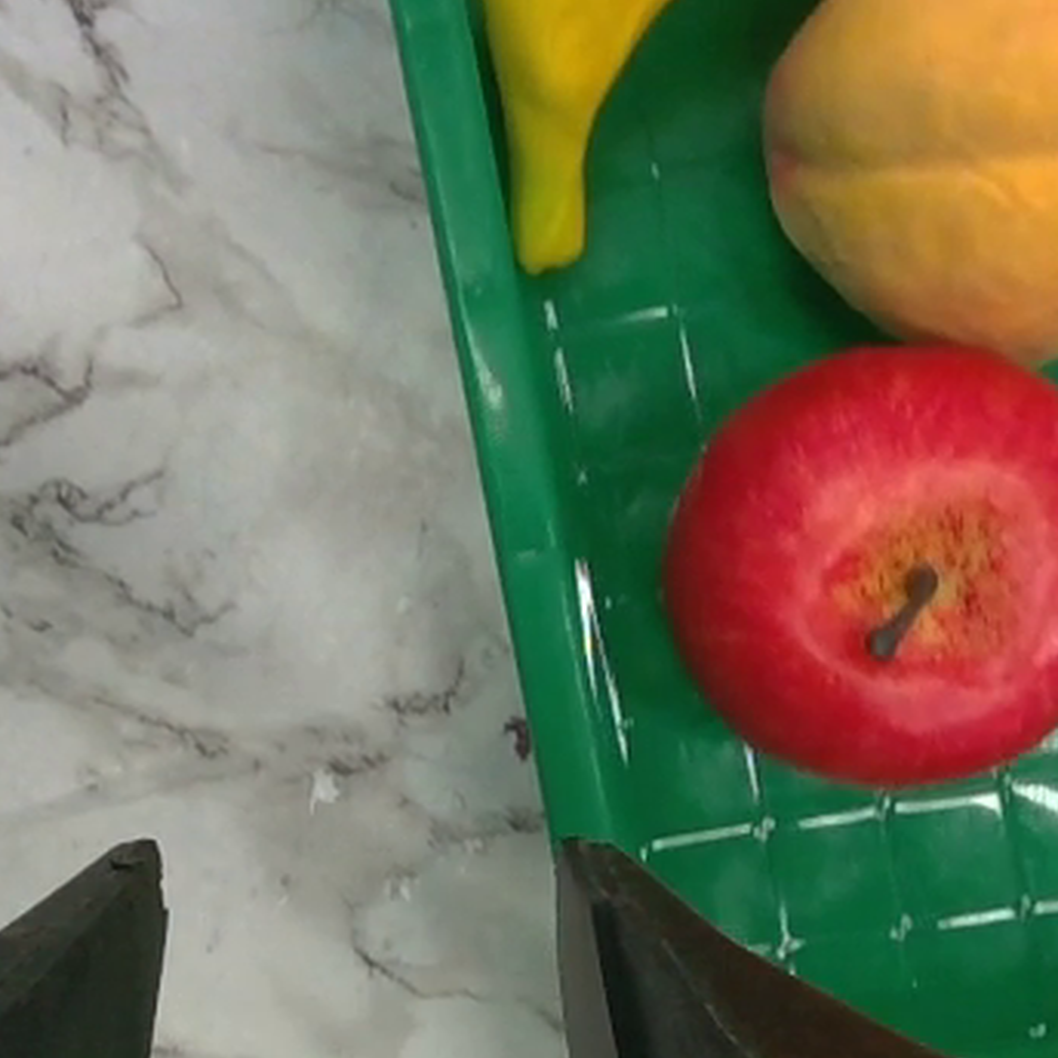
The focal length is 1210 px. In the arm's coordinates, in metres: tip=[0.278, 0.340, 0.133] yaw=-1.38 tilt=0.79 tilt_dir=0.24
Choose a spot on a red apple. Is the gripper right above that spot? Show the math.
Red apple: at (902, 561)
Going straight down, the gripper lands at: (420, 760)
Gap right in the image: about 0.081 m
Gap up in the image: about 0.038 m
Image right, in the arm's axes = (cos(yaw), sin(yaw)) = (cos(-1.38), sin(-1.38)) = (0.190, -0.982)
Image up, in the arm's axes = (-sin(yaw), cos(yaw)) = (0.982, 0.190)
Move = gap right * image right + gap up * image up = 0.081 * (0.190, -0.982) + 0.038 * (0.982, 0.190) = (0.053, -0.072) m
New position = tip + move = (0.278, 0.340) + (0.053, -0.072) = (0.331, 0.268) m
Length of the move = sqrt(0.053^2 + (-0.072)^2) = 0.089 m
Lined up (within 0.02 m)? 0.089 >= 0.02, so no
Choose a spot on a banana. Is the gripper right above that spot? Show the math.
Banana: at (564, 72)
Going straight down, the gripper lands at: (420, 760)
Gap right in the image: about 0.029 m
Gap up in the image: about 0.122 m
Image right, in the arm's axes = (cos(yaw), sin(yaw)) = (cos(-1.38), sin(-1.38)) = (0.190, -0.982)
Image up, in the arm's axes = (-sin(yaw), cos(yaw)) = (0.982, 0.190)
Move = gap right * image right + gap up * image up = 0.029 * (0.190, -0.982) + 0.122 * (0.982, 0.190) = (0.125, -0.005) m
New position = tip + move = (0.278, 0.340) + (0.125, -0.005) = (0.403, 0.335) m
Length of the move = sqrt(0.125^2 + (-0.005)^2) = 0.125 m
Lined up (within 0.02 m)? 0.125 >= 0.02, so no
